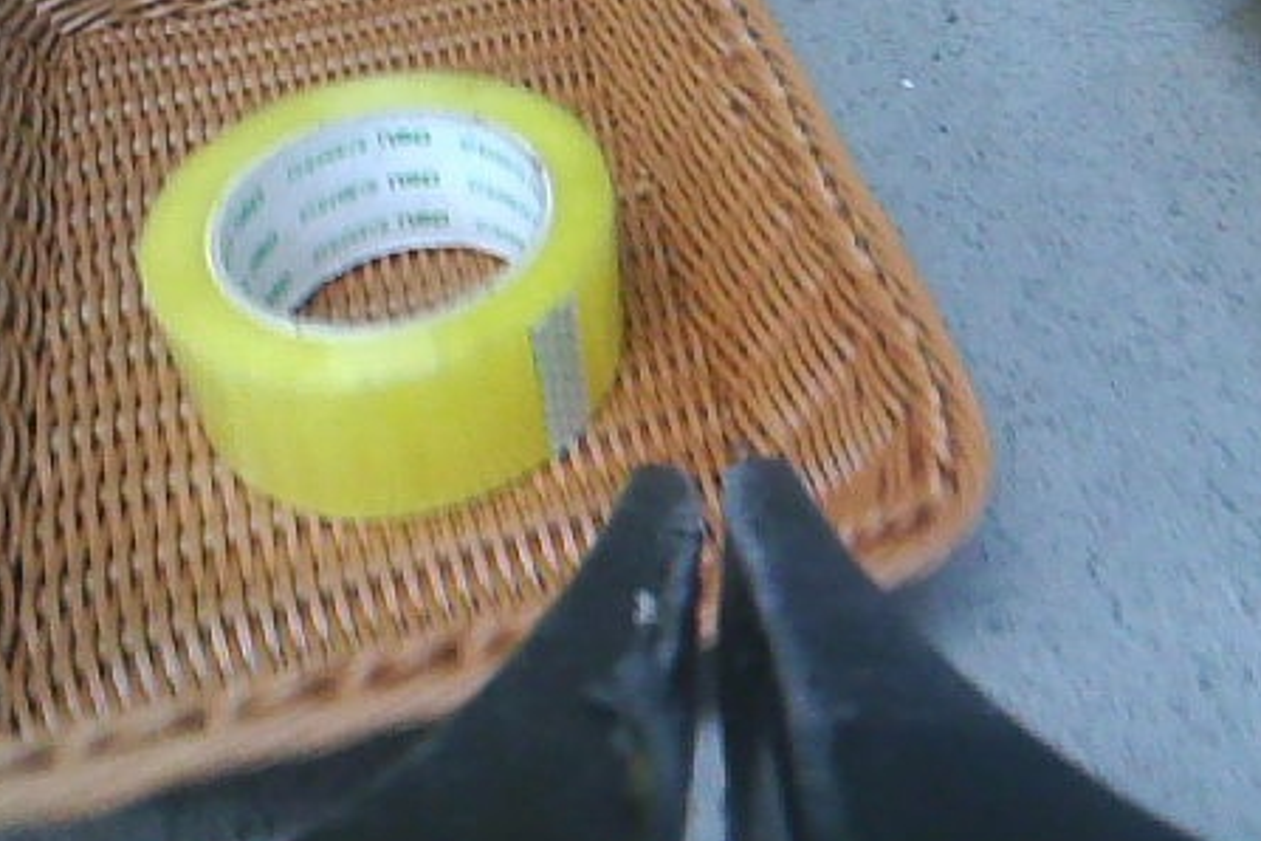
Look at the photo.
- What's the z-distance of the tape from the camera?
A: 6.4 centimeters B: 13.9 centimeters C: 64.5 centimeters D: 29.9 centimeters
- D
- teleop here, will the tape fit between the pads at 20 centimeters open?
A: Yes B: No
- A
